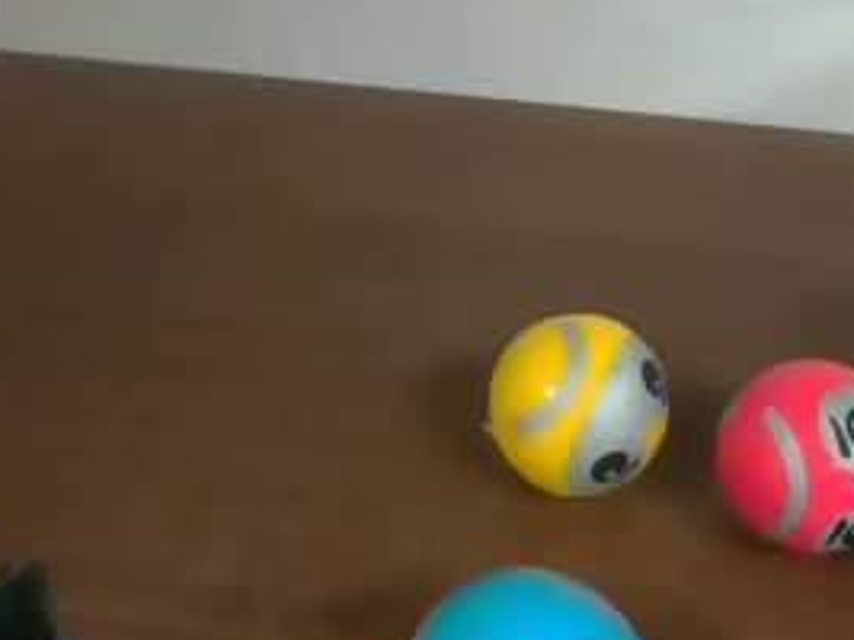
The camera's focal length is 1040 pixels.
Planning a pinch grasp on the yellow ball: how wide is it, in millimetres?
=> 56 mm
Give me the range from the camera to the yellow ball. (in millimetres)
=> 321 mm
